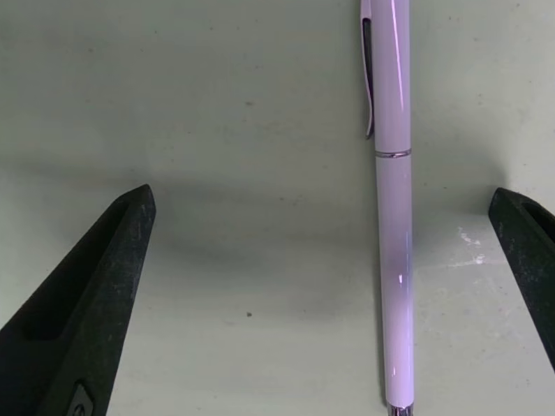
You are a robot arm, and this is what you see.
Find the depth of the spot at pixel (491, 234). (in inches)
Depth: 5.1 inches.
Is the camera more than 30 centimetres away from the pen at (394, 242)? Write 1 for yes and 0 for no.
0
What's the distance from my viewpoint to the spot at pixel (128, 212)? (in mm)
The camera is 106 millimetres from the spot at pixel (128, 212).
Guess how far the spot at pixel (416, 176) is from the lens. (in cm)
12.4 centimetres from the camera.
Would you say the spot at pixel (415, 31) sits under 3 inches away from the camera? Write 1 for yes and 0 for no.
0
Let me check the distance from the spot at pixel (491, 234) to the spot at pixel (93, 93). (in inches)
It's about 4.6 inches.
